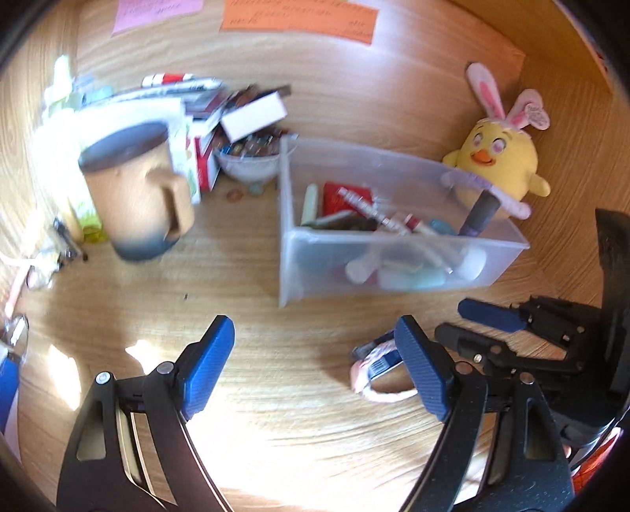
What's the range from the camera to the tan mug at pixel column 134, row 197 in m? 0.145
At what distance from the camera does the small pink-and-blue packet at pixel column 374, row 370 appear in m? 0.153
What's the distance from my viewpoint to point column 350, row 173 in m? 0.281
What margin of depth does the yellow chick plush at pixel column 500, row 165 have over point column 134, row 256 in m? 0.082
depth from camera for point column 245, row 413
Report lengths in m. 0.128
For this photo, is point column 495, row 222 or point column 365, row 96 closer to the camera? point column 495, row 222
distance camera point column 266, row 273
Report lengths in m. 0.212
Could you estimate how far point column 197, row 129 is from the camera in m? 0.211
